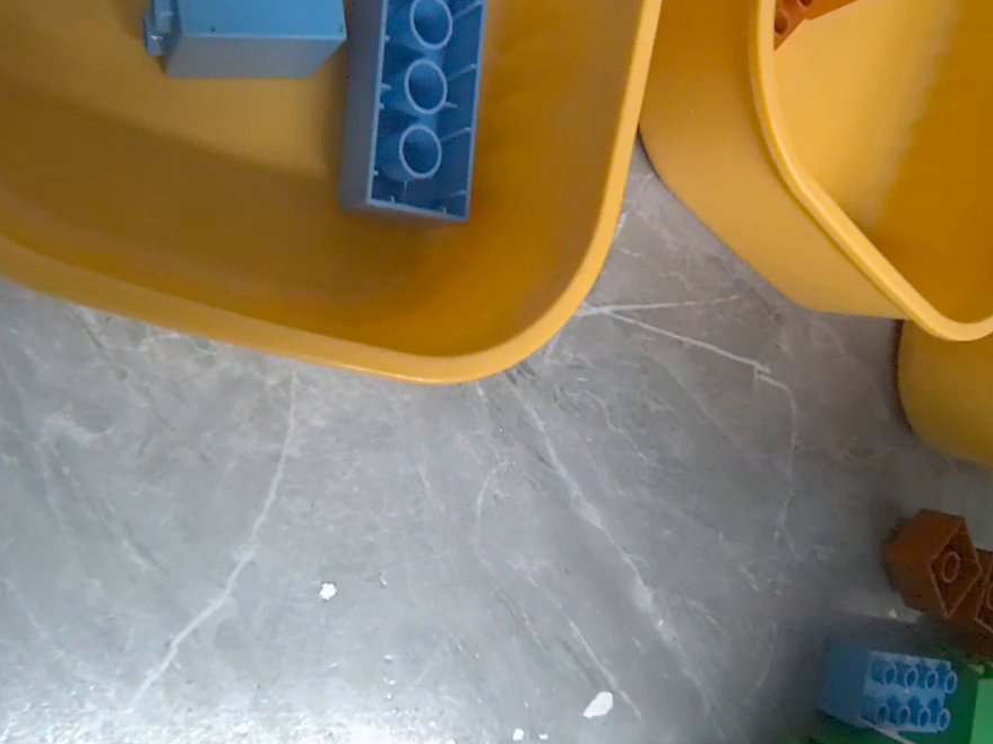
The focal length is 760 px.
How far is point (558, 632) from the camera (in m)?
0.269
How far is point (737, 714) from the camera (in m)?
0.316
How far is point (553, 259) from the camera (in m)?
0.188
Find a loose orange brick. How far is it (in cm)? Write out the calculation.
Pixel: (959, 574)
Endpoints: (903, 601), (964, 522)
Size in the image = √((964 - 903)² + (601 - 522)²) = 100 px
Physical size ≈ 4.3 cm
Depth = focal length · physical size / size in the image = 760 · 4.3 / 100 = 32.7 cm
